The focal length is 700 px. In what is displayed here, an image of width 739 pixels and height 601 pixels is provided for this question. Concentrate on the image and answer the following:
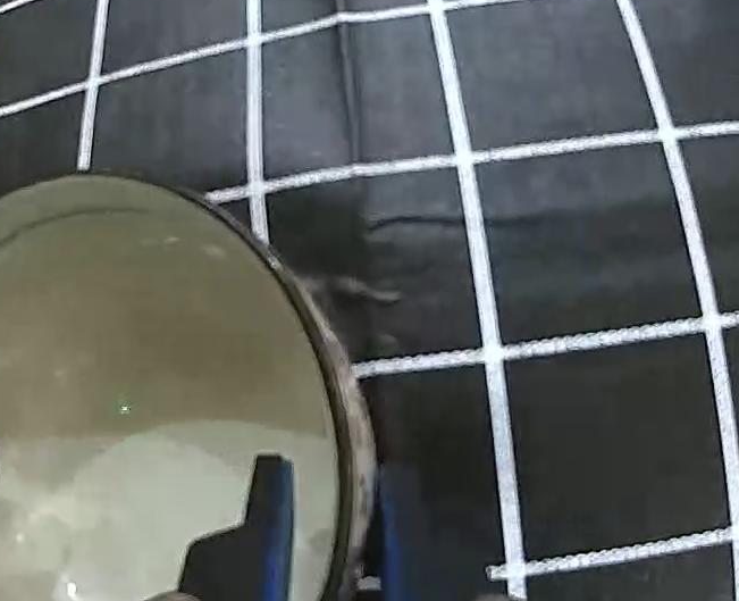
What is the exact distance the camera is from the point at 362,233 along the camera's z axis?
7.04 inches

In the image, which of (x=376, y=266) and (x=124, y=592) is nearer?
(x=124, y=592)

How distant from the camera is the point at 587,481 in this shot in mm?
155

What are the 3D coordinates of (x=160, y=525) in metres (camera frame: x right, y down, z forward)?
(-0.044, 0.048, 0.139)

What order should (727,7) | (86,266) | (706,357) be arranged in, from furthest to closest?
(727,7) > (706,357) > (86,266)

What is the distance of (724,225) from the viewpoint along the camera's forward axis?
0.537 ft

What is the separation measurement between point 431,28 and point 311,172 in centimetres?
5.6

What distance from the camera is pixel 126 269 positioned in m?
0.132

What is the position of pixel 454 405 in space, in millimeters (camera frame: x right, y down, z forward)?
(20, 25, 164)

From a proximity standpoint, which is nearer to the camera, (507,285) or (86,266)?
(86,266)

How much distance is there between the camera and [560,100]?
0.179 m

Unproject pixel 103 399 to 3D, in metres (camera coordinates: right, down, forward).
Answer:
(-0.057, 0.021, 0.140)

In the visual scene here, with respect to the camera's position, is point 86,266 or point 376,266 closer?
point 86,266

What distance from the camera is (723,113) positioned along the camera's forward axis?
17.0cm

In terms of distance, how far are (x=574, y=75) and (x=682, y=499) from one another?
11.5 centimetres

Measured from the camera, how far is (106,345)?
0.138 m

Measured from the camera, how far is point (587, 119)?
0.176 m

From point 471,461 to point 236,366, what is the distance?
0.062 metres

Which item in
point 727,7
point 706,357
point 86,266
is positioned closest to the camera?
point 86,266

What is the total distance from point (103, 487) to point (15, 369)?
0.032m

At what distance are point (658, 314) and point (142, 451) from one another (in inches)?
4.93

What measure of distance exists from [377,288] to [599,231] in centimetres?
5.8

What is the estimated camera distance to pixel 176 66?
20.2 centimetres
